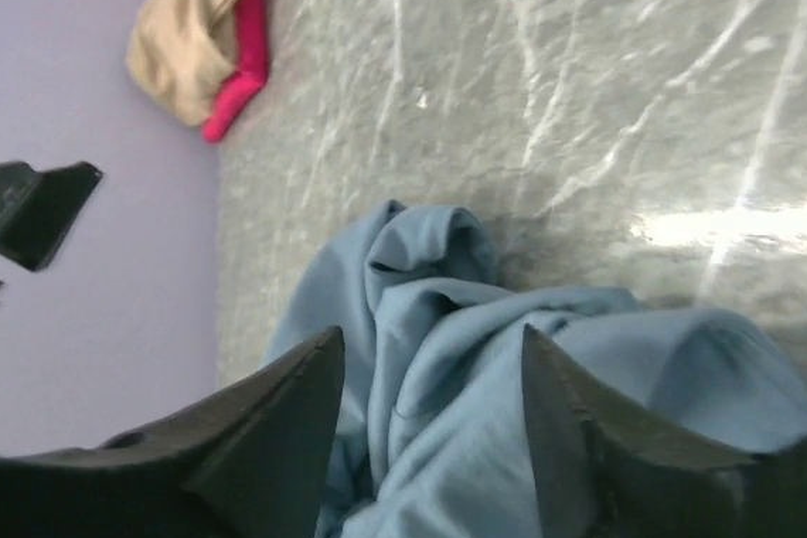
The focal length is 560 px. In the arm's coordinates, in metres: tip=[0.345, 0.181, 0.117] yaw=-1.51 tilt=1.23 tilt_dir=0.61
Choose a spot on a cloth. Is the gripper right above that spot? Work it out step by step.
Cloth: at (428, 530)
Spot straight below the gripper: (569, 335)
Offset right in the picture ≈ -0.021 m
Offset up in the picture ≈ -0.059 m
Picture right, in the arm's axes = (cos(yaw), sin(yaw)) = (cos(-1.51), sin(-1.51)) = (0.061, -0.998)
Picture up, in the arm's axes = (-sin(yaw), cos(yaw)) = (0.998, 0.061)
Move = offset right × picture right + offset up × picture up = -0.021 × (0.061, -0.998) + (-0.059) × (0.998, 0.061) = (-0.060, 0.017) m
New position = tip + move = (0.345, 0.181) + (-0.060, 0.017) = (0.285, 0.198) m
Length of the move = √((-0.060)² + 0.017²) = 0.062 m
Lined up (within 0.02 m)? 0.062 ≥ 0.02, so no
